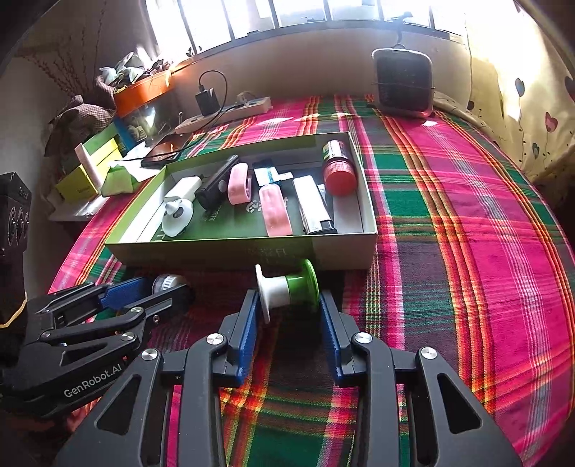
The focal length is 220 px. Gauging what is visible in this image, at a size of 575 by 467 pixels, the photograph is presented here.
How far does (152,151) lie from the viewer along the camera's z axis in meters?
0.369

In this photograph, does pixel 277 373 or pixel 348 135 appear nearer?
pixel 277 373

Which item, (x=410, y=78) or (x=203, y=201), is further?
(x=410, y=78)

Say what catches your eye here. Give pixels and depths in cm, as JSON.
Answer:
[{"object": "silver lighter", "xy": [313, 207], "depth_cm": 17.4}]

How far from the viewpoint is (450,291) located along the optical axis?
115mm

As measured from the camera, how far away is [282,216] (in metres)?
0.159

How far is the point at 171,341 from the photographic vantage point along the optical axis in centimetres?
13.3

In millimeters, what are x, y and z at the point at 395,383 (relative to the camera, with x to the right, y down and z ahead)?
(34, 45, 52)

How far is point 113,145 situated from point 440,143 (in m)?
0.766

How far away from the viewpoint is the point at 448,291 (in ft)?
0.378

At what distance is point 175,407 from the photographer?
9.9cm

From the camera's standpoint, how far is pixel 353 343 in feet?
0.245

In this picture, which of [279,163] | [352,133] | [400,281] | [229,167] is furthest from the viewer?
[352,133]

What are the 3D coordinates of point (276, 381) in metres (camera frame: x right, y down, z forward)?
(-0.005, 0.079, 0.106)

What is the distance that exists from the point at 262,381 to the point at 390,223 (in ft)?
0.483

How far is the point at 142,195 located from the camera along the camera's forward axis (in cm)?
22.3

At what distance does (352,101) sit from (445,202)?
376 mm

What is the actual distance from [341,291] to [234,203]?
130mm
